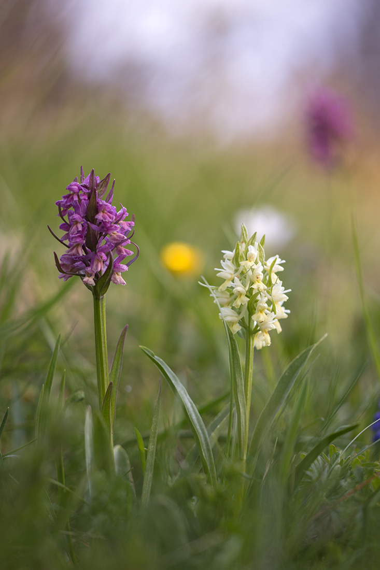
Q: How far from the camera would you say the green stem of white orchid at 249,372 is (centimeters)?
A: ~26.3 centimeters
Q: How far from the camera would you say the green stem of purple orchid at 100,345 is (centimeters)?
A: ~25.6 centimeters
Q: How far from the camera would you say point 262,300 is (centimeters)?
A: ~25.4 centimeters
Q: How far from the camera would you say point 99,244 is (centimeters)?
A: ~25.5 centimeters
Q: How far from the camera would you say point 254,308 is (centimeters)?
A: ~26.1 centimeters
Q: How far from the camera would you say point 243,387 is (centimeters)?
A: ~26.7 centimeters
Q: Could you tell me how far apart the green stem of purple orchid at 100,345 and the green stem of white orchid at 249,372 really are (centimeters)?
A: ~7.7 centimeters
